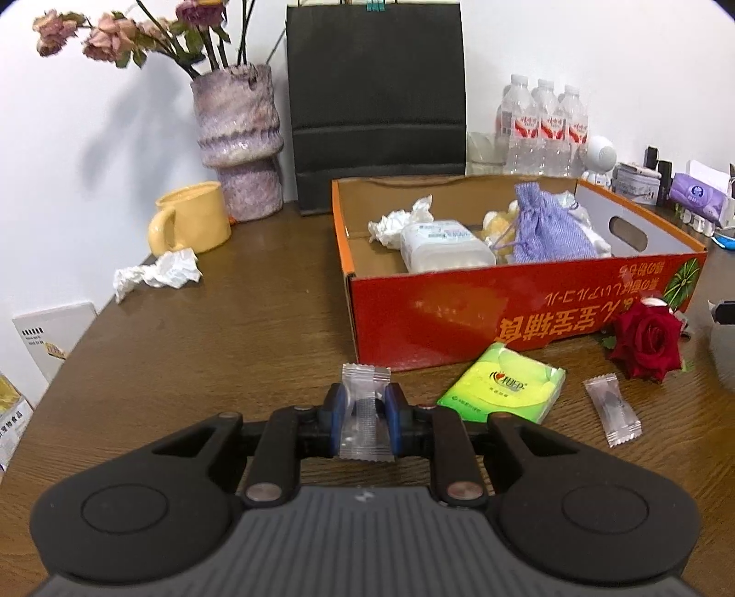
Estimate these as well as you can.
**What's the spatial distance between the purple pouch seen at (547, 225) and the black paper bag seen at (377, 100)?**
Approximately 0.306 metres

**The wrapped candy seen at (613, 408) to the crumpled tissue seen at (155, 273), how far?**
Approximately 0.426 metres

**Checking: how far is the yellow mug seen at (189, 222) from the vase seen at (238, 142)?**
Approximately 0.137 metres

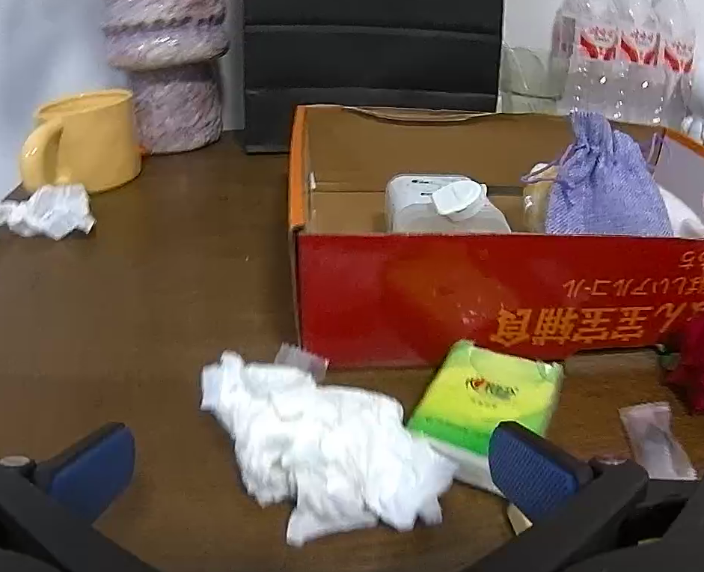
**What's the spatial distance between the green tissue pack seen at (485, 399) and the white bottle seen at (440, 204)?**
Approximately 0.135 metres

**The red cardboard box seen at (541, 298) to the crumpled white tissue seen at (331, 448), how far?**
Approximately 0.118 metres

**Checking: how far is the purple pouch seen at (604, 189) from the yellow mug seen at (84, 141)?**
Approximately 0.402 metres

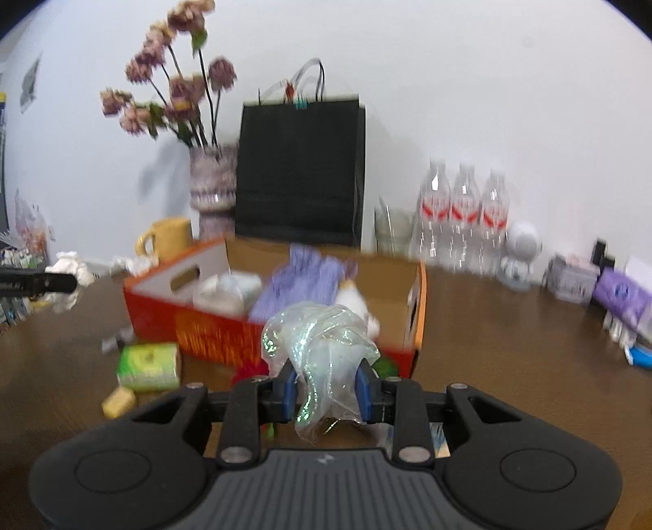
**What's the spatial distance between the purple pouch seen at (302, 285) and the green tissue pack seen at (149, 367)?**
Approximately 0.185 metres

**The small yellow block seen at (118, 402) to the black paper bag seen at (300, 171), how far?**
Approximately 0.482 metres

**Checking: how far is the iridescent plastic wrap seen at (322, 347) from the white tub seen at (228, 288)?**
Approximately 0.265 metres

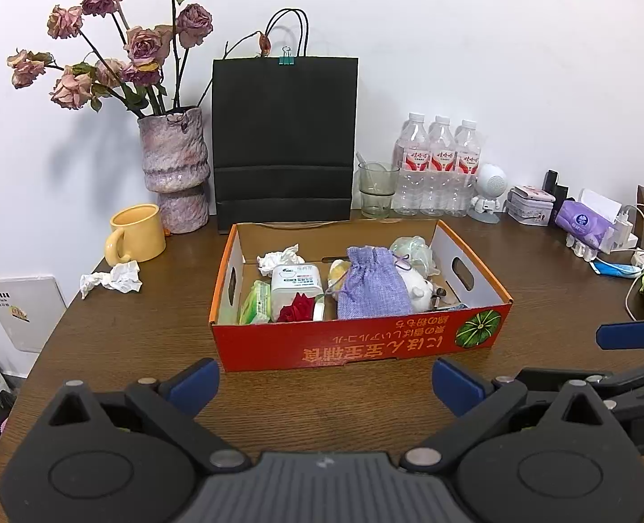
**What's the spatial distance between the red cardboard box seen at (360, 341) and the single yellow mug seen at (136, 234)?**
Approximately 0.414 metres

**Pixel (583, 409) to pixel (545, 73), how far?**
Approximately 0.886 metres

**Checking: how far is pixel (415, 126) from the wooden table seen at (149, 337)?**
Approximately 0.618 metres

